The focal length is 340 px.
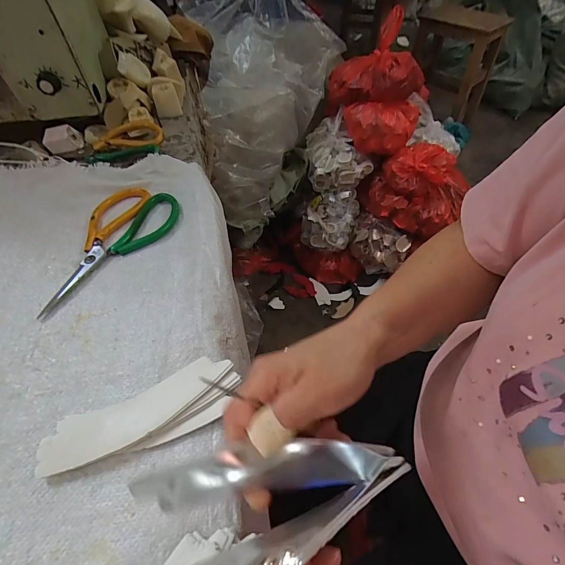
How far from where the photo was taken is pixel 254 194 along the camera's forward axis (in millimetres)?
1041

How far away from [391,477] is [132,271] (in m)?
0.317

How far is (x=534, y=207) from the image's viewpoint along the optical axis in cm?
24.0

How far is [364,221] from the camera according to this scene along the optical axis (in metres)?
1.154

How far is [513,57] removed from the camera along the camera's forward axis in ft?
6.978

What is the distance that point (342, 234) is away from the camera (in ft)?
3.779

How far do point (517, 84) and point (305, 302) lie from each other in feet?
7.361

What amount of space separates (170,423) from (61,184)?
361 millimetres

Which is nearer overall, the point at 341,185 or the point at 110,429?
the point at 110,429

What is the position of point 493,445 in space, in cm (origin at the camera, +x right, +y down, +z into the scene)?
(14.3, 11.0, 23.1)

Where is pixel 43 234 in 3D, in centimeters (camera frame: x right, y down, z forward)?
(-29.2, -5.8, 42.1)

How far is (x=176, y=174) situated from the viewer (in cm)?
46.4

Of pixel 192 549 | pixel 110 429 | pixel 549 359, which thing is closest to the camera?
pixel 549 359

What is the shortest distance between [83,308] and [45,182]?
8.57 inches

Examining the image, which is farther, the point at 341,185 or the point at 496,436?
the point at 341,185

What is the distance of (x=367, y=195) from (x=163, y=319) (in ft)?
3.150

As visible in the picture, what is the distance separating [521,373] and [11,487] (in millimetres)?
368

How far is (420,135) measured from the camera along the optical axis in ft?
3.727

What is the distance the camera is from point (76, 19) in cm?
47.7

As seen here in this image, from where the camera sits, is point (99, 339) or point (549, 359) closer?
point (549, 359)

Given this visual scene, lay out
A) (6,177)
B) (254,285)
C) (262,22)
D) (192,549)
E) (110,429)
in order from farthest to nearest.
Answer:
(254,285), (262,22), (6,177), (110,429), (192,549)

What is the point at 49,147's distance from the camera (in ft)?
1.657

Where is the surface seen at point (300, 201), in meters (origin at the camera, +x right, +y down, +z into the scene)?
(0.063, -0.290, 1.223)
